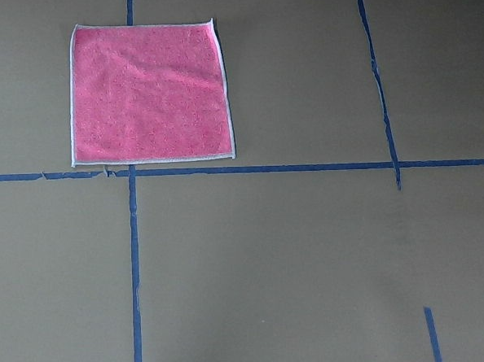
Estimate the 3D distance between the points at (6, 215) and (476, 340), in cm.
66.5
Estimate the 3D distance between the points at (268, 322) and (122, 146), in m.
0.319
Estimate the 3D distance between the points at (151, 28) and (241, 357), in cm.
51.4
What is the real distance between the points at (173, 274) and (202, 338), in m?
0.090
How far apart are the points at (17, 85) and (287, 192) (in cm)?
44.7
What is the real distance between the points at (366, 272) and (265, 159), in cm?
21.1
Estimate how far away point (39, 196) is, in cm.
81.3
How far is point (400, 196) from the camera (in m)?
0.840
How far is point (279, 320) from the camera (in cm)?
75.6
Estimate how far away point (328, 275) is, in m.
0.785
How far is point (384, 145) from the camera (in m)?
0.874
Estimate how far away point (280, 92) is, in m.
0.901
